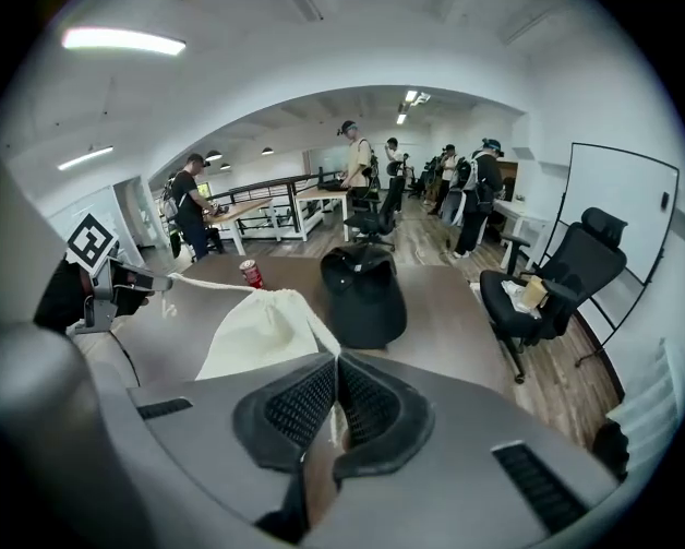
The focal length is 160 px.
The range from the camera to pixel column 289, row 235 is 267.7 centimeters.
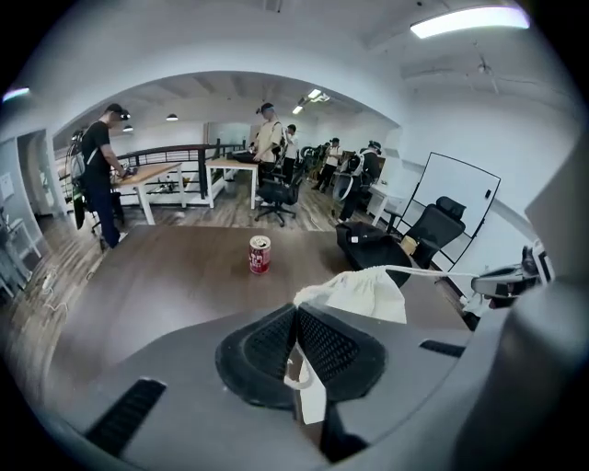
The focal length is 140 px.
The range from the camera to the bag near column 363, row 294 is 16.5 centimeters.
